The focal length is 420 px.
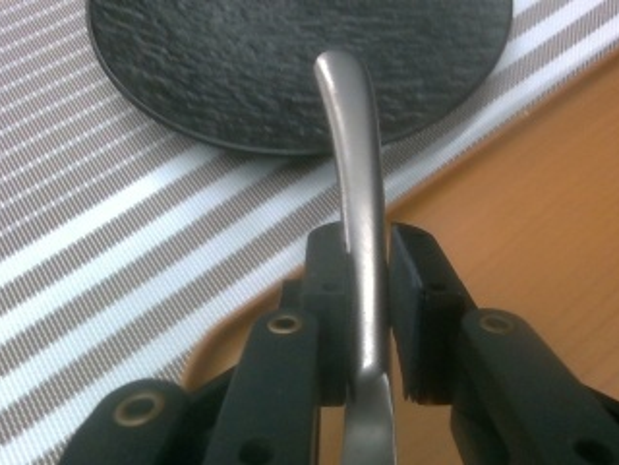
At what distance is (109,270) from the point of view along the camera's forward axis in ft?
0.574

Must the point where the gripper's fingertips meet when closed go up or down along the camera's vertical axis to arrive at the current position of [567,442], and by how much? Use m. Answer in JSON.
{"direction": "down", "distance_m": 0.017}

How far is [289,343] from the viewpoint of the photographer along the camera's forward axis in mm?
66

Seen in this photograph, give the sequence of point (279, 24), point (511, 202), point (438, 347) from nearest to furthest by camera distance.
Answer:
1. point (438, 347)
2. point (511, 202)
3. point (279, 24)

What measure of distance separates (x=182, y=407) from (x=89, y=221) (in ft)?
0.488

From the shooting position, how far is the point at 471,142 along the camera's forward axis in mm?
195

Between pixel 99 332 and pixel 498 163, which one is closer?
pixel 99 332

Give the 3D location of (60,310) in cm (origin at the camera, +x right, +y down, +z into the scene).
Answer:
(-9.8, 3.1, 16.9)

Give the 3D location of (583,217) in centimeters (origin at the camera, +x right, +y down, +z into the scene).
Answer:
(11.9, -0.6, 17.6)

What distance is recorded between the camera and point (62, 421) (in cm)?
15.3

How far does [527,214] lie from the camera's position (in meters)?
0.177

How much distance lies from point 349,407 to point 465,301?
0.106 ft

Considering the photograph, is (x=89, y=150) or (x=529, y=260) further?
(x=89, y=150)

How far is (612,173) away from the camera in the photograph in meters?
0.184

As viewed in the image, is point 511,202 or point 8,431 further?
point 511,202

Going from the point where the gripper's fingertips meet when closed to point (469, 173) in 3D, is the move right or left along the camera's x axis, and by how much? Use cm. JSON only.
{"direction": "right", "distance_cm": 5.6}

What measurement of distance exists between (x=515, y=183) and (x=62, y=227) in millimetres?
198

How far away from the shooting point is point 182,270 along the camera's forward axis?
174 mm

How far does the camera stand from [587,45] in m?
0.216

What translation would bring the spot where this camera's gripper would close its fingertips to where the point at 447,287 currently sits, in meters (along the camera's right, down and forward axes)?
(0.010, 0.002, -0.039)

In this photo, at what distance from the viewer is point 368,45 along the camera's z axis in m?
0.207

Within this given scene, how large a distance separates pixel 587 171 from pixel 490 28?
0.267 feet

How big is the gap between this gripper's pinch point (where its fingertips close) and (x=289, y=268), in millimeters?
65

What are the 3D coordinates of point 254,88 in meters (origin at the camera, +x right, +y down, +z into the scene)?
(-0.025, -0.067, 0.195)

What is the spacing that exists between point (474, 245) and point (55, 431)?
0.174 meters

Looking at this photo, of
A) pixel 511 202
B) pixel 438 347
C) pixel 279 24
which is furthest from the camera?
pixel 279 24

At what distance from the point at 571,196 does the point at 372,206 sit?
133 mm
